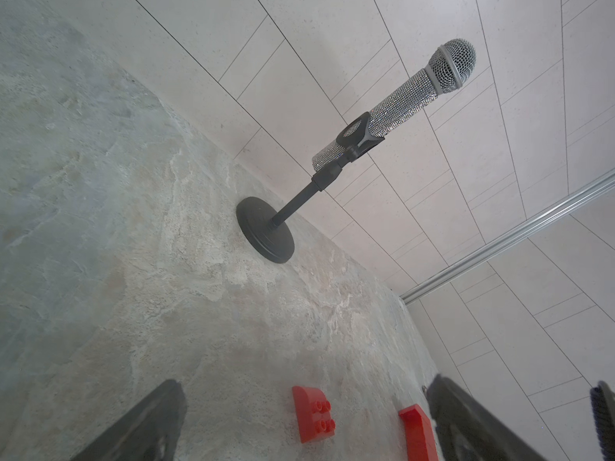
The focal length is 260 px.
Q: What does the sloped red brick measure across?
a) 3.6 cm b) 2.1 cm
A: a) 3.6 cm
